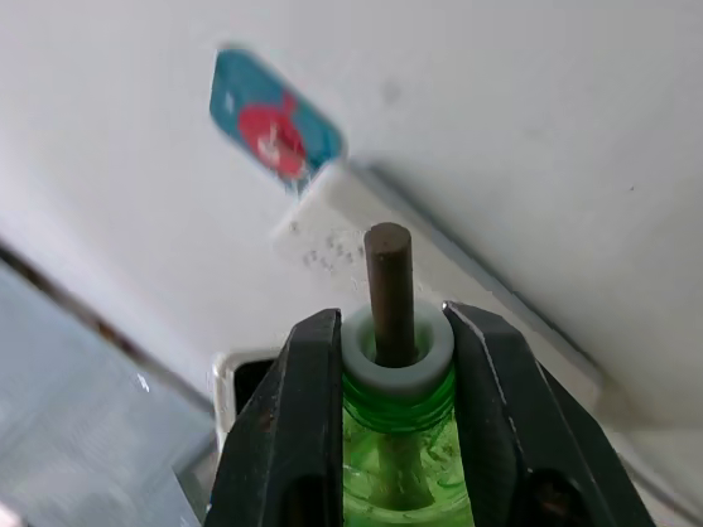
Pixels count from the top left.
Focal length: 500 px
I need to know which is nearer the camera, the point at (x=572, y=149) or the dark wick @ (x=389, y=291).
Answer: The dark wick @ (x=389, y=291)
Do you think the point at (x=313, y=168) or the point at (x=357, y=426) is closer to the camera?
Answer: The point at (x=357, y=426)
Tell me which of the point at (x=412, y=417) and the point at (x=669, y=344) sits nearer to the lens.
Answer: The point at (x=412, y=417)
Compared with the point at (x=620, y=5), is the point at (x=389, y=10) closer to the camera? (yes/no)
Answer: No
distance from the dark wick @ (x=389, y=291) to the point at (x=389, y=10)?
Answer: Approx. 14.6 centimetres
